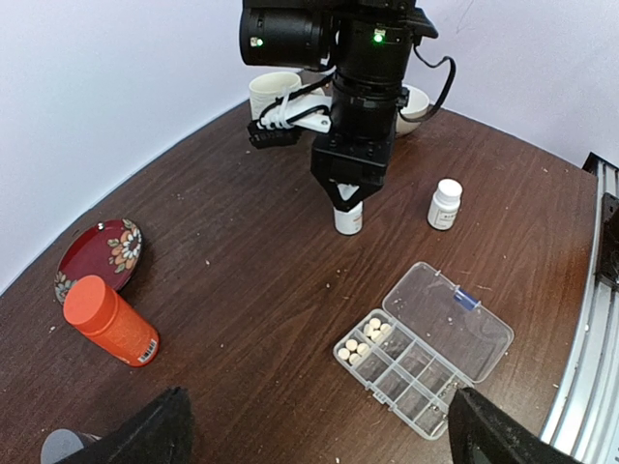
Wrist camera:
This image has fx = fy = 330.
Which arrow key, left or right, moves a cursor on this image from the orange bottle @ <95, 309> toward the small white bottle @ <446, 200>? Return JSON.
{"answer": "right"}
Which way should the camera pan to push the small white bottle @ <446, 200> further from the centre of the view, right or left? Return JSON.
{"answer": "left"}
If the left and right halves of the photo were swapped, would the red patterned plate @ <106, 251> end up in the left half? Return JSON.
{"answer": "no"}
